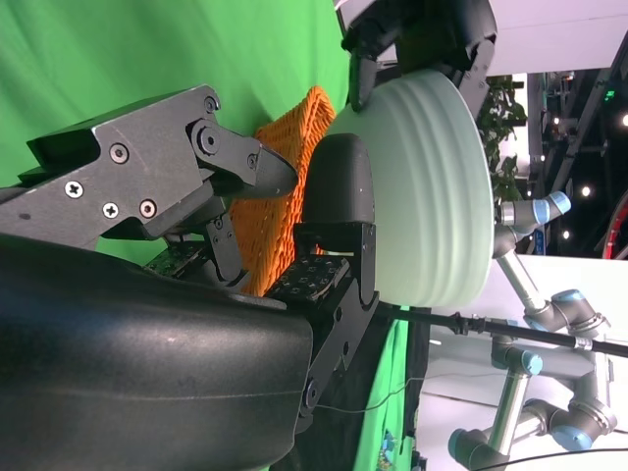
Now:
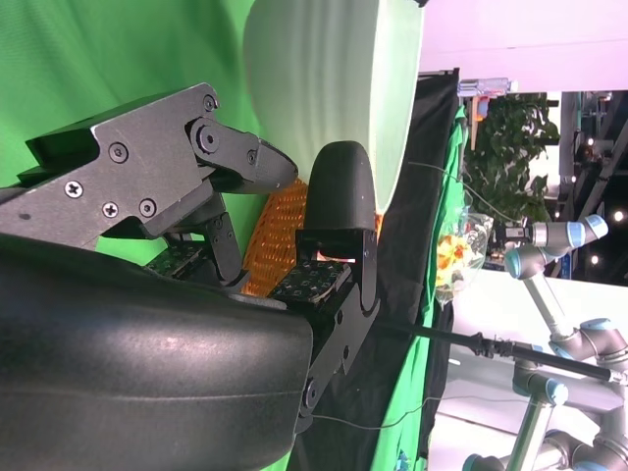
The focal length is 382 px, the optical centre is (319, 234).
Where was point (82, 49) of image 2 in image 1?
[30, 56]
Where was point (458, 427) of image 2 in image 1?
[442, 404]
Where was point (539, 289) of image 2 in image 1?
[512, 267]
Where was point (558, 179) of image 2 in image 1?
[528, 158]
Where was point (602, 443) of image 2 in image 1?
[577, 406]
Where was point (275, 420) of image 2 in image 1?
on the gripper
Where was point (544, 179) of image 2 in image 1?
[513, 159]
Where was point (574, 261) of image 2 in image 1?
[547, 237]
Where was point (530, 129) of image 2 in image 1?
[498, 111]
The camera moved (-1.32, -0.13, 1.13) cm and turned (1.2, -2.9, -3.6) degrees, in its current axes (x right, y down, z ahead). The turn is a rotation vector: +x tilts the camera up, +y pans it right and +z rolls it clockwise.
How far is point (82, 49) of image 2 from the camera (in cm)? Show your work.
Match in image 1: (30, 56)
Lens distortion: small
Corrected for the turn = (30, 56) rotated by (-1.2, 2.9, 3.6) degrees = (73, 55)
Disparity in x = 73 - 82 = -9 px, too small to triangulate
Estimated depth ≈ 22.3 cm
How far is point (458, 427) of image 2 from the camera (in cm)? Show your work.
Match in image 1: (442, 404)
Lens distortion: small
Corrected for the turn = (442, 404) rotated by (-1.2, 2.9, 3.6) degrees = (453, 425)
Disparity in x = 453 - 458 = -5 px, too small to triangulate
Estimated depth ≈ 151.0 cm
